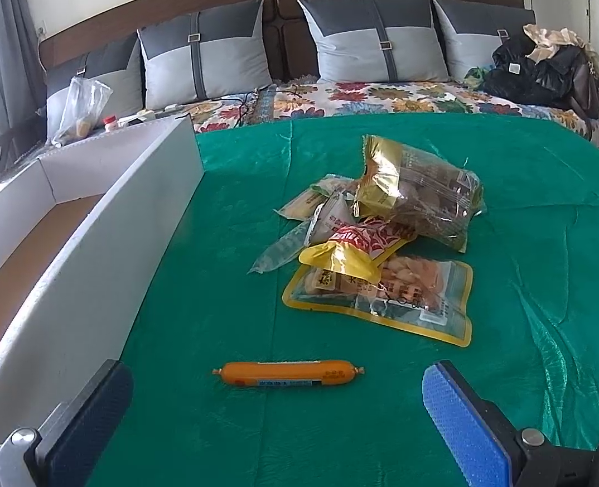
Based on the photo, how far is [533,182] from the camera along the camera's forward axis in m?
0.411

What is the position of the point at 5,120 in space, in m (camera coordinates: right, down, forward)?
(-1.520, -0.683, 1.221)

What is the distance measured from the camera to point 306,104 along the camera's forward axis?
103.7cm

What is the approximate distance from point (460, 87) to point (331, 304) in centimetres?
130.3

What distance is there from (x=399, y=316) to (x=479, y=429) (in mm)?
185

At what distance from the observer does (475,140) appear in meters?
0.536

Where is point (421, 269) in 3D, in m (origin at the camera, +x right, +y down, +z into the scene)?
(0.102, 0.020, 0.272)

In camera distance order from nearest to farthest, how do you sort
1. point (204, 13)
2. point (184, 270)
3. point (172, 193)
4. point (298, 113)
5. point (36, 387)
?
point (36, 387) < point (184, 270) < point (172, 193) < point (298, 113) < point (204, 13)

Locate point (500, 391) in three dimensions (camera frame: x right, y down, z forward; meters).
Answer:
(0.143, 0.100, 0.194)

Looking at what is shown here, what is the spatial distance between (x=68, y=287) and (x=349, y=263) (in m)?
0.201

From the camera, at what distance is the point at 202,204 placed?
0.437 m

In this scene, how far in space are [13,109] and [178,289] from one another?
1840mm

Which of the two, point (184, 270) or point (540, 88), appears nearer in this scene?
point (184, 270)

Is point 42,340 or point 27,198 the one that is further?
point 27,198

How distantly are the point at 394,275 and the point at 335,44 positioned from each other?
126.6 cm

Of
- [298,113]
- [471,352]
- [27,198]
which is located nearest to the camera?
[471,352]

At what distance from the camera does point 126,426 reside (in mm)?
199

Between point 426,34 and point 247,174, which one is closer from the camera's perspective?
point 247,174

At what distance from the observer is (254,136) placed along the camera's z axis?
0.626 m

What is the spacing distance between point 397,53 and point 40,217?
1335mm

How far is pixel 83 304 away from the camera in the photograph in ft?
0.694

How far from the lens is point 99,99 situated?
1205 millimetres

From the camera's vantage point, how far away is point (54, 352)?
0.563 ft
